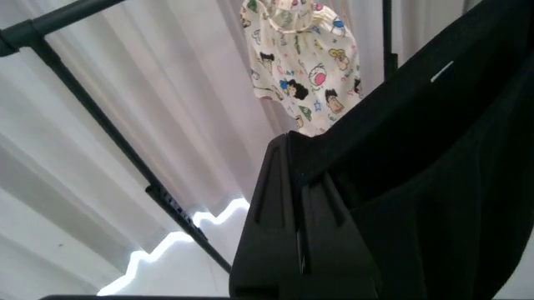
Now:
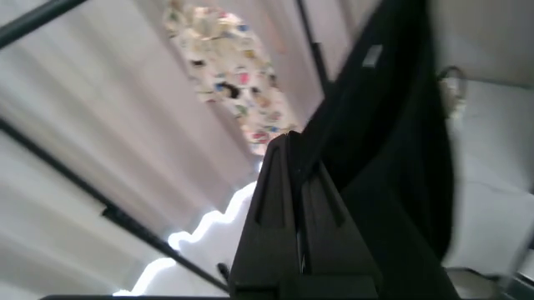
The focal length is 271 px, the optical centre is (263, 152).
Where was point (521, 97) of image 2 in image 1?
out of view
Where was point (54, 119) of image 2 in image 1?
[116, 86]
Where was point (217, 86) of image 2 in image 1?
[282, 83]
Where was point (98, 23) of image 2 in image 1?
out of view
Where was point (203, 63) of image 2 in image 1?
[273, 58]
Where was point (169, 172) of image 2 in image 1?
[210, 157]
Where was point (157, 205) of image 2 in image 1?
[192, 186]
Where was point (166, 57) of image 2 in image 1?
[230, 42]
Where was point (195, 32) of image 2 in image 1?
[274, 23]
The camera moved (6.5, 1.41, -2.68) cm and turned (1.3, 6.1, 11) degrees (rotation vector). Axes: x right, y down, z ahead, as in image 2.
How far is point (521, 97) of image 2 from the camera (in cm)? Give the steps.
In image 1: out of view, so can't triangulate
Depth ≈ 124.0 cm
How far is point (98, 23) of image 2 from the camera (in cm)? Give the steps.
In image 1: out of view, so can't triangulate
Depth ≈ 85.6 cm
